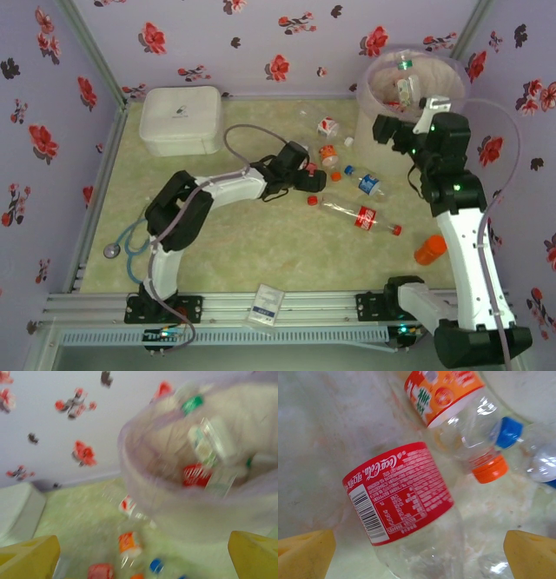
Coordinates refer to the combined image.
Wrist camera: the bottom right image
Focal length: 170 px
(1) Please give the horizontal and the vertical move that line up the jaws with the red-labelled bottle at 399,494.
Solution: left: 1.1 cm, up: 1.9 cm
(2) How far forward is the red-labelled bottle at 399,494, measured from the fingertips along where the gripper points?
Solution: approx. 0.6 cm
